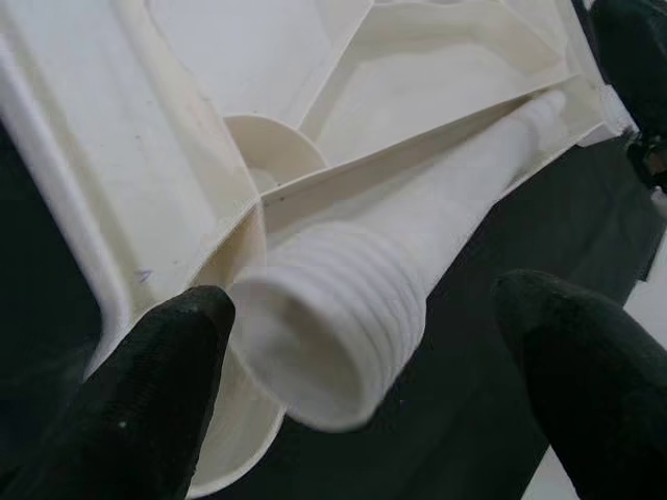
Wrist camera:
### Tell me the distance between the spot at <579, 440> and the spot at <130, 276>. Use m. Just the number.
0.100

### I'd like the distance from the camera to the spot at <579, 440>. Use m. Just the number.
0.069

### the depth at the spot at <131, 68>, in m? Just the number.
0.118

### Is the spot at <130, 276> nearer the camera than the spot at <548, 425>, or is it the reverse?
spot at <548, 425>

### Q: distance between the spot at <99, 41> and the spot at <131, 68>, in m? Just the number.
0.010

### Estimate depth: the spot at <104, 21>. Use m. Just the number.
0.116

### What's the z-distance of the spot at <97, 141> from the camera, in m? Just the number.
0.107

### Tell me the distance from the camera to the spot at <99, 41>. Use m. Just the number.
0.114

